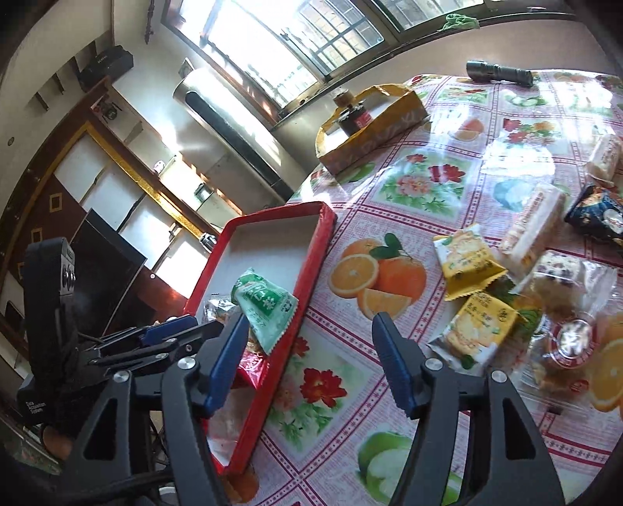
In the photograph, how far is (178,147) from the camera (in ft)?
5.365

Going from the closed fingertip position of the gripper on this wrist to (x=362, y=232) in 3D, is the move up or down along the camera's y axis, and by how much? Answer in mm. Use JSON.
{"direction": "up", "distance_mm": 61}

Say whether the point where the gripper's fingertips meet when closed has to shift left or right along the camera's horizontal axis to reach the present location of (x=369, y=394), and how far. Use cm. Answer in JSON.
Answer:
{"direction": "right", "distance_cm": 4.2}

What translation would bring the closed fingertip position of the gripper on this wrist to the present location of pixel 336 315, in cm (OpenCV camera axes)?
(2.1, 1.3, 7.0)

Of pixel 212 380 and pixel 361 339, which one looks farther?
pixel 361 339

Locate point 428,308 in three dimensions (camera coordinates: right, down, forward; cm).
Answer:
(8.9, 3.8, 16.1)

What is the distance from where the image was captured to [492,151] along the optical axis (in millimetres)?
194

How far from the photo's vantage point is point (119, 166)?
55.35 inches

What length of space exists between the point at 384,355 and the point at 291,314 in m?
0.103

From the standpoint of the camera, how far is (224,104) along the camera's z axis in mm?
1501

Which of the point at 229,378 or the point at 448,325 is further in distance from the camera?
the point at 448,325

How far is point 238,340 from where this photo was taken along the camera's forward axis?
0.097m

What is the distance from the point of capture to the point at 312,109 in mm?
1441

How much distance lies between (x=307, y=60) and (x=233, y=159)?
102.3 centimetres

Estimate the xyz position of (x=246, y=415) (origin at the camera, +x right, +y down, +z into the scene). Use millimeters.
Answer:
(-58, 145, 179)

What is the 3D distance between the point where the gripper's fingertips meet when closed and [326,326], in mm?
73

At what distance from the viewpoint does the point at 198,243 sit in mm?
1907

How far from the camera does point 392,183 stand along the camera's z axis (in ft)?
0.801

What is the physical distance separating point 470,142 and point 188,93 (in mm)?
1932

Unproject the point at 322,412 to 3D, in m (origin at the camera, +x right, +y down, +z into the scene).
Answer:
(0.010, 0.121, 0.157)

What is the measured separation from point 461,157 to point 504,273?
0.534 feet

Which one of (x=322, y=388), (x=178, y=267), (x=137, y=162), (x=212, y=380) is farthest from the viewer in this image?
(x=178, y=267)

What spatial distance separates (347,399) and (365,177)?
24.1 centimetres

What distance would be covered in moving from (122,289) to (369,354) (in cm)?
205.5

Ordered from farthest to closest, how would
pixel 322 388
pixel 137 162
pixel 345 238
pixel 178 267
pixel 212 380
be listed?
pixel 178 267, pixel 137 162, pixel 345 238, pixel 322 388, pixel 212 380

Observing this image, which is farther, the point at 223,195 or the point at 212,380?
the point at 223,195

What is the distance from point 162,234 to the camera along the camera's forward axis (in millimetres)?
1753
